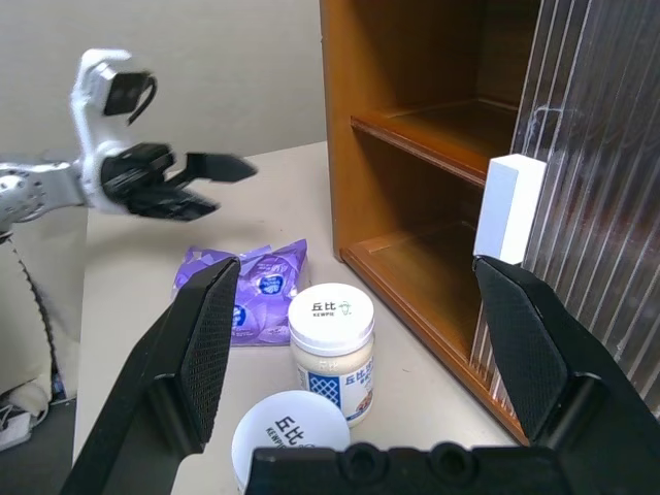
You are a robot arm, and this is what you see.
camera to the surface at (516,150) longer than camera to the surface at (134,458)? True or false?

True

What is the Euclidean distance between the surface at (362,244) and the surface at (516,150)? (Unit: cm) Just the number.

22.1

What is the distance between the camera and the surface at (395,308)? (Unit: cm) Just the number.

33.3

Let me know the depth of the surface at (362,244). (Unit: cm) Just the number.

39.9

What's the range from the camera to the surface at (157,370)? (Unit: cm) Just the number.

6.8

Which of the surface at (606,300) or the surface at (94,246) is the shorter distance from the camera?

surface at (606,300)

